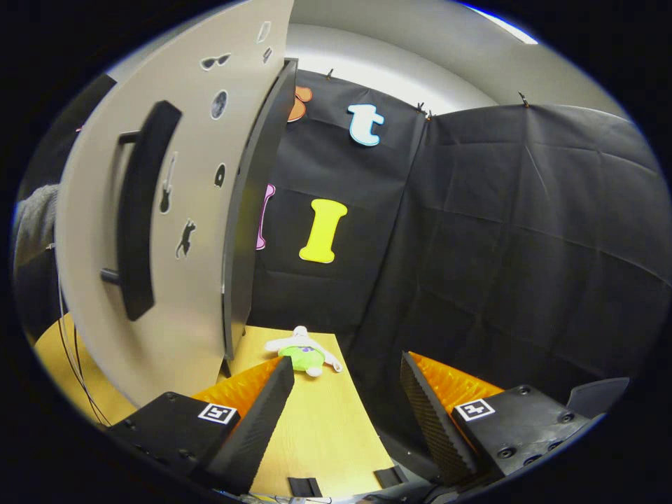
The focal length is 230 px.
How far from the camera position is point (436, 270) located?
805 millimetres

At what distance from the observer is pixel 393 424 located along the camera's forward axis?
0.792m

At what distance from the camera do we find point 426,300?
32.30 inches

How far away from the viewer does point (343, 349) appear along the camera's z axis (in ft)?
3.806

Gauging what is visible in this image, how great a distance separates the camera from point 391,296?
1.018 m

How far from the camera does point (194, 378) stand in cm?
23.4

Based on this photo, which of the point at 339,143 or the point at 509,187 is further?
the point at 339,143

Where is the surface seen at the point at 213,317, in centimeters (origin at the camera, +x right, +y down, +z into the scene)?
(-22.7, 13.5, 35.4)

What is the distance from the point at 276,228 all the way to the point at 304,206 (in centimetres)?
15.4

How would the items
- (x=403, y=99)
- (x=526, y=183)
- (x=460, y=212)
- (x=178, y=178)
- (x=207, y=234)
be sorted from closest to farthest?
(x=178, y=178)
(x=207, y=234)
(x=526, y=183)
(x=460, y=212)
(x=403, y=99)

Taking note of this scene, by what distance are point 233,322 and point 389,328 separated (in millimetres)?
784

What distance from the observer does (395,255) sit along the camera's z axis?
101.1 centimetres

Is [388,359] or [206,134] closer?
[206,134]

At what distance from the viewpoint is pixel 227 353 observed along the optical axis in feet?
1.417

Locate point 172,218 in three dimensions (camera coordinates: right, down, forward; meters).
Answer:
(-0.161, -0.038, 0.175)

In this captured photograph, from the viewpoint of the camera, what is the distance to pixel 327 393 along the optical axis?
520 millimetres

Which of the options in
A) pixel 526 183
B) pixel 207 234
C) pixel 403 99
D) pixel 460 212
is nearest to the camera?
pixel 207 234

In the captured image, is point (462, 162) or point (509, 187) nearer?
point (509, 187)

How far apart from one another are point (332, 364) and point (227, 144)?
71.0cm

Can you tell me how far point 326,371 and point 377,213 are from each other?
0.772 metres

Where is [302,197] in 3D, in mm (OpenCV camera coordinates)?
(-134, -251, 869)

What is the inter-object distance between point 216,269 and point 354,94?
1.048 m

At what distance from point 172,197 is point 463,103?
171.8 cm
